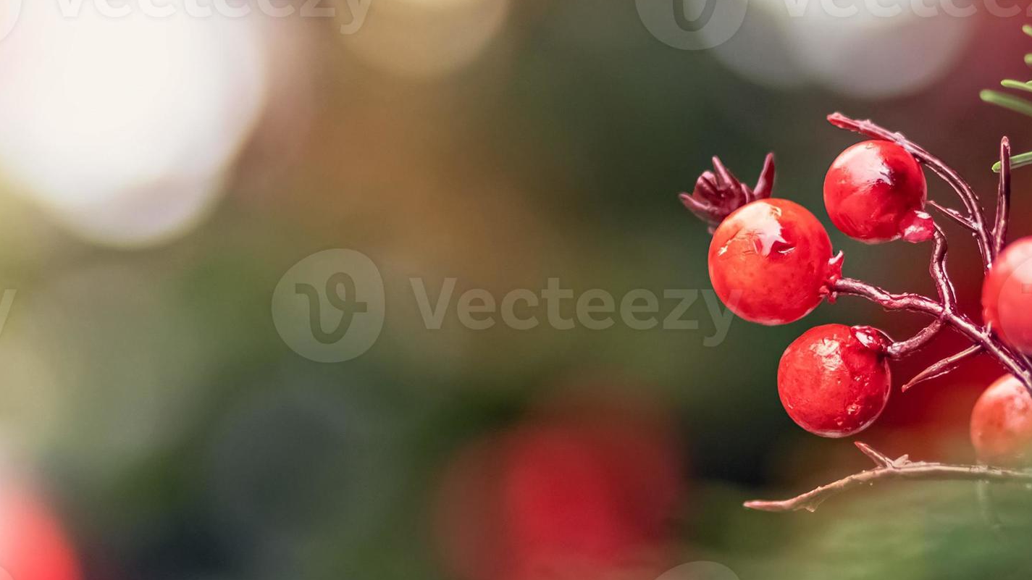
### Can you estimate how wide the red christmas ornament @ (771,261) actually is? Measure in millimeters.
12

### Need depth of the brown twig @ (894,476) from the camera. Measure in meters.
0.121

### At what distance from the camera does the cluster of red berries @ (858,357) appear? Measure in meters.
0.124

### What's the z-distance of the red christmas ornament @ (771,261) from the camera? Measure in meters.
0.124

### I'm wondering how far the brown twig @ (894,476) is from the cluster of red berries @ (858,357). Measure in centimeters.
1.2

